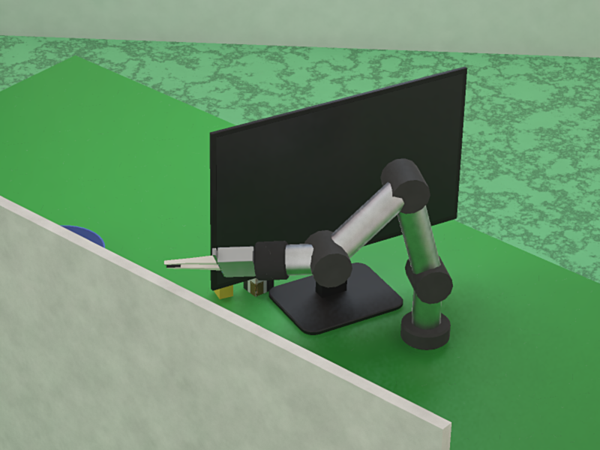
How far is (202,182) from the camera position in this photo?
13.790 ft

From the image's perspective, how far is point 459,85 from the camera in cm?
373.1

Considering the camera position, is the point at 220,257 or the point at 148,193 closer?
the point at 220,257

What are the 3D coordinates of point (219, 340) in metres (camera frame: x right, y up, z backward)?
(-0.117, -0.168, -2.926)

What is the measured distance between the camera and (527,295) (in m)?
3.871

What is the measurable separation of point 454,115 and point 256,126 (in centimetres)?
43.0

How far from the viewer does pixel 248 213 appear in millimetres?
3624

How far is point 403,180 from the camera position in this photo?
11.527 feet

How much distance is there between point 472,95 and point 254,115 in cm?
66.8

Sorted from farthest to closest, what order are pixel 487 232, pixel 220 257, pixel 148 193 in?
1. pixel 487 232
2. pixel 148 193
3. pixel 220 257

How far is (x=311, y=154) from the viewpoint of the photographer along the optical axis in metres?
3.631

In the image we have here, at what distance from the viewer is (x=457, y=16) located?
6.242 m

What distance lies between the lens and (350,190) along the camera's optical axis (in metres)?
3.721

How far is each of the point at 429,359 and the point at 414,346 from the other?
4.1cm

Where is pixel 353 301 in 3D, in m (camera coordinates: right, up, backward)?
(0.102, -0.146, -3.823)

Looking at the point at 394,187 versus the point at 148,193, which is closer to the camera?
the point at 394,187

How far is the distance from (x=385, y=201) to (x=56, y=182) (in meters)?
0.946

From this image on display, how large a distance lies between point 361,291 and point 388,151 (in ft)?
0.978

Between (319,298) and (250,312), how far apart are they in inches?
5.33

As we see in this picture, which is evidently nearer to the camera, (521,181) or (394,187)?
(394,187)

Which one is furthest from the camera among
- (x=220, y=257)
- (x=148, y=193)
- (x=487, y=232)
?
(x=487, y=232)

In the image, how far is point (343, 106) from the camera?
3.615m

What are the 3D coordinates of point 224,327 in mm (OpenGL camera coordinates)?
(-109, -148, -2906)
